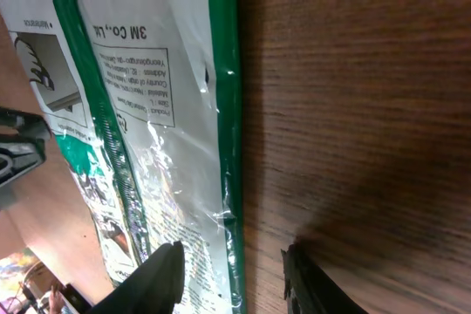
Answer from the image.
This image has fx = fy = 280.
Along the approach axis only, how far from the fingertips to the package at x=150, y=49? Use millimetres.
20 mm

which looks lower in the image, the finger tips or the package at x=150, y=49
the finger tips

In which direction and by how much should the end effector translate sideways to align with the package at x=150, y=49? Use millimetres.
left 24 mm

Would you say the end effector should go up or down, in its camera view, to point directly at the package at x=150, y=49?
up

